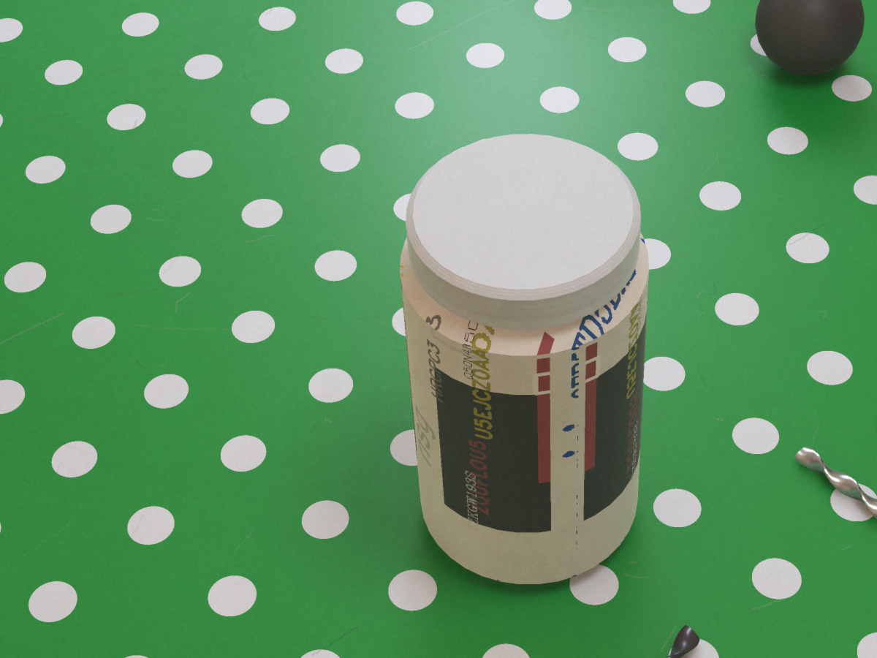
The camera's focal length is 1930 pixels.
What's the depth to the jar @ x=526, y=354? -> approx. 50 cm
I need to know if the point at x=539, y=580 is closer than 90 cm to the camera. -> yes
Compute the depth of the point at x=856, y=565 in camera coordinates. -> approx. 58 cm
Find which of the point at x=794, y=25 and the point at x=569, y=208 lies farther from the camera. -> the point at x=794, y=25
Tell me if the point at x=426, y=220 is beyond 70 cm from the camera. -> no
Given the point at x=518, y=312 and the point at x=61, y=647, return the one farther from the camera. -> the point at x=61, y=647
Estimate, in the real 3D scene, the distance from the point at x=518, y=312 to the point at x=856, y=565. -> approx. 16 cm
how far away is the jar @ x=526, y=354 from the point at x=569, y=208 -> approx. 4 cm
